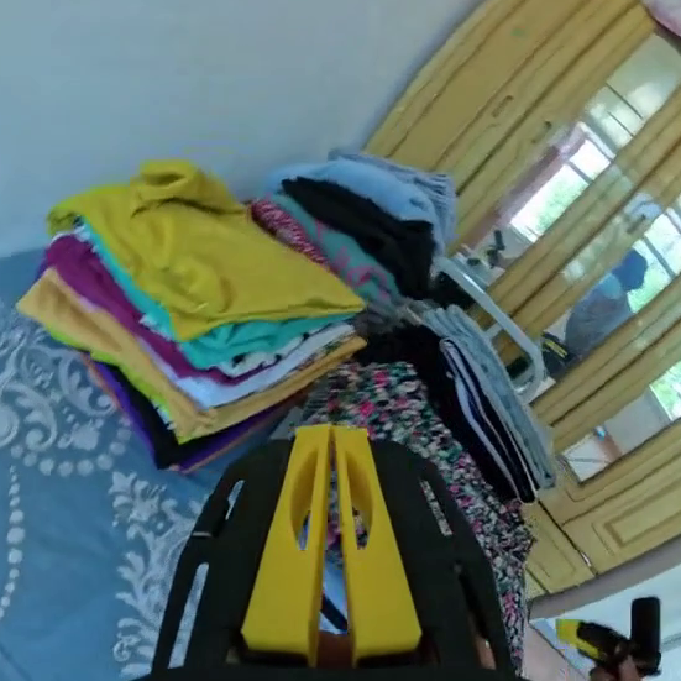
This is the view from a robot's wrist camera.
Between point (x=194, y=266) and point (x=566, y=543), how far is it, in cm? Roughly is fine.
152cm.
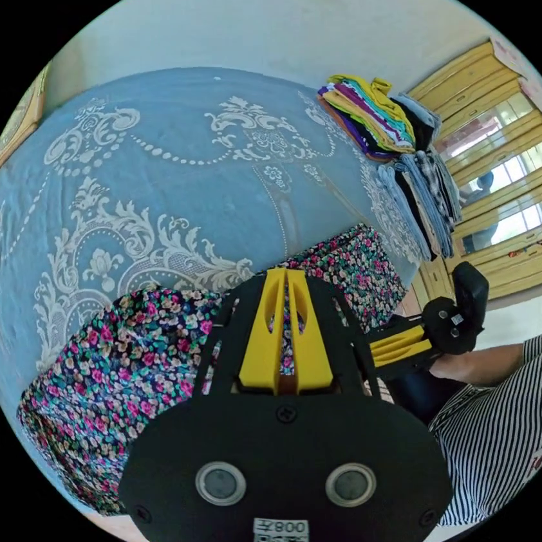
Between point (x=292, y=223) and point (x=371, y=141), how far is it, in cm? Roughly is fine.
54cm.
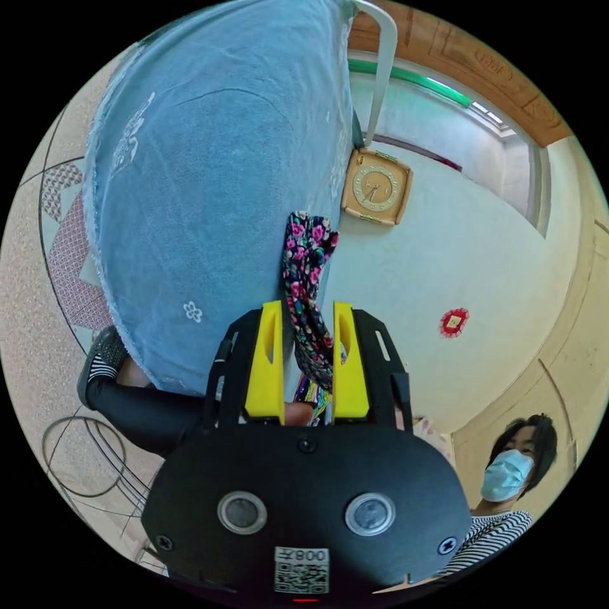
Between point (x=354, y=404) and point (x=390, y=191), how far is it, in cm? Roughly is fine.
104cm.
